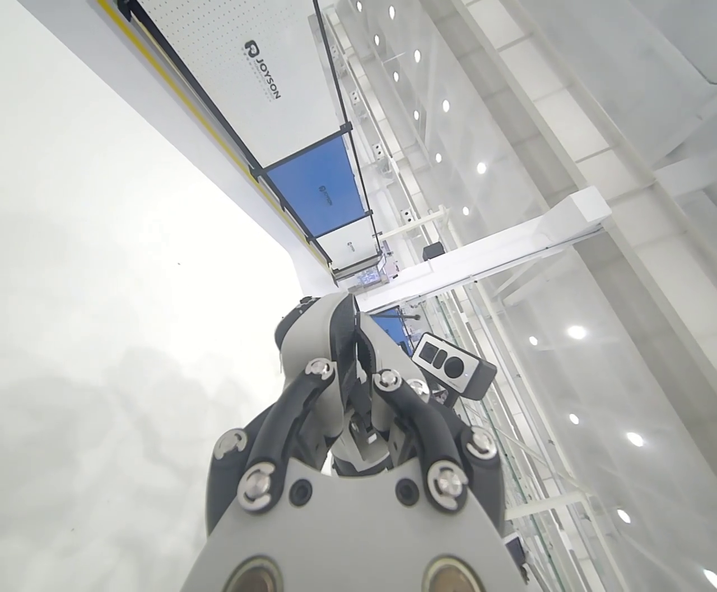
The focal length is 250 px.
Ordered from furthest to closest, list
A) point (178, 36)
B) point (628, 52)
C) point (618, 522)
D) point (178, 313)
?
point (618, 522), point (628, 52), point (178, 36), point (178, 313)

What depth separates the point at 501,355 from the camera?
14.674 ft

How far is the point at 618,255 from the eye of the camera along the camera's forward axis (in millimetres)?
2534

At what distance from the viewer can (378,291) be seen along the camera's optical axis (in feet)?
10.754

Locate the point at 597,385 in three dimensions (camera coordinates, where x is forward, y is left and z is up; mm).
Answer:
(3079, -3062, -1057)

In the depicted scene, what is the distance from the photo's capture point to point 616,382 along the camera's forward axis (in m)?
2.850

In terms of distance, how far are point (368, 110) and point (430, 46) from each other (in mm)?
1309

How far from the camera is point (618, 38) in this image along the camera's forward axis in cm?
227.0

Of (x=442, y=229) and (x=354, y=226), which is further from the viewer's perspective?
(x=442, y=229)

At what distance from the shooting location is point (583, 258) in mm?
2843

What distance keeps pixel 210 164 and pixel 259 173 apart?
1.739 ft

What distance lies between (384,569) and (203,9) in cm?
198.9

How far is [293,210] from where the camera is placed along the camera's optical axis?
92.88 inches

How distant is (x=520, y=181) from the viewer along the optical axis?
322.1 cm

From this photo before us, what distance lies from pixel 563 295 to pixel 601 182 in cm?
134.3

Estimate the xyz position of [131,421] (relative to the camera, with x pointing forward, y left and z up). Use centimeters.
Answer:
(19.9, 17.4, -9.7)

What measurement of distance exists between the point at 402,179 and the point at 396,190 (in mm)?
347

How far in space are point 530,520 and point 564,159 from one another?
5.482 meters

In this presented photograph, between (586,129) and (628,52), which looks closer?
(628,52)

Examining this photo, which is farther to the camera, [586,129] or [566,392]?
[566,392]

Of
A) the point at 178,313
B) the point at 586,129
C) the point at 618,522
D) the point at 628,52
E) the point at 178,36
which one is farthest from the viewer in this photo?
the point at 618,522

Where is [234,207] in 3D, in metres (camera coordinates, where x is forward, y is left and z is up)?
(0.502, 0.230, 0.186)

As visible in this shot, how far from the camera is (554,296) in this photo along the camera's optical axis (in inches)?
130.72
